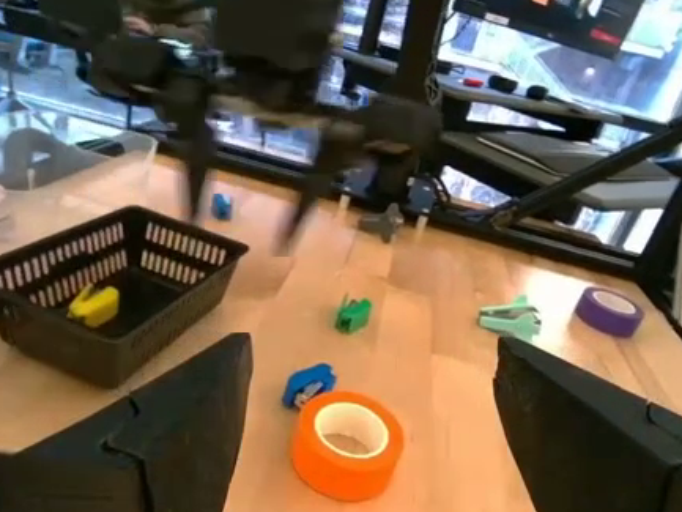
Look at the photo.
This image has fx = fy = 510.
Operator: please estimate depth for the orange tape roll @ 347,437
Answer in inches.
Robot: approximately 12.5 inches
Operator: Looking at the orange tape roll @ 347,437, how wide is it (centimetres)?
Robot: approximately 5.8 centimetres
